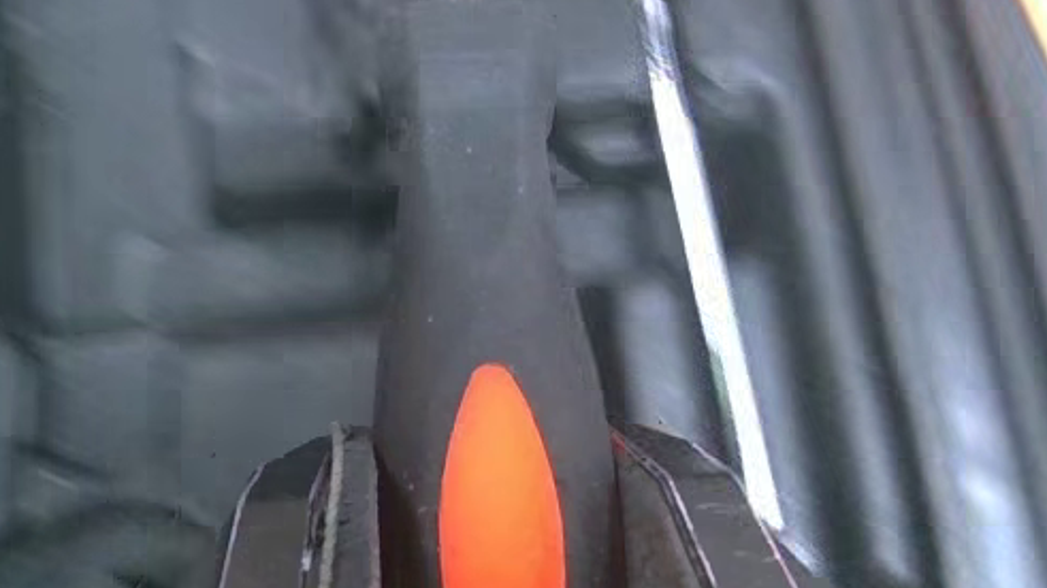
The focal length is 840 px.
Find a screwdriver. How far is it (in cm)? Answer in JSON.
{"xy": [500, 550], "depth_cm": 7.0}
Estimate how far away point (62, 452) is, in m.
0.12
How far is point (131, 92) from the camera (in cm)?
13.5
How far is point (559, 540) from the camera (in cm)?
7.1
